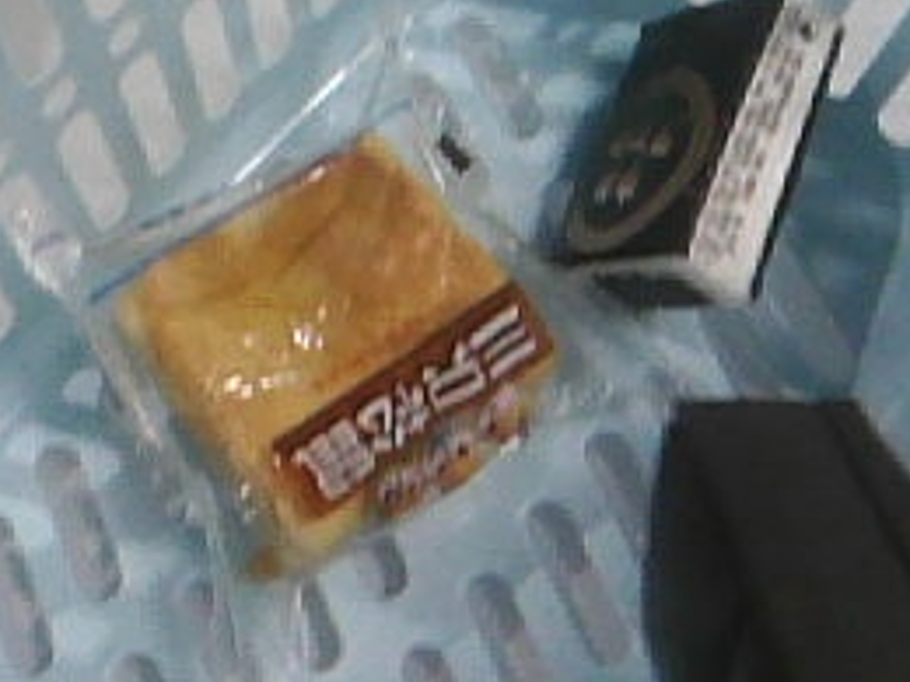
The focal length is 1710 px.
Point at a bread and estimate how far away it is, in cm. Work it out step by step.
Position in the image: (344, 347)
Opposite edges: (198, 439), (492, 257)
Size in the image = √((492 − 198)² + (439 − 257)²) = 346 px
Real size ≈ 7.2 cm
Depth = focal length × real size ÷ size in the image = 1710 × 7.2 ÷ 346 = 35.6 cm
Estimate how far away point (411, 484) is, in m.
0.354
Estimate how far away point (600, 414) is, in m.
0.402
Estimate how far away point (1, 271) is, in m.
0.374
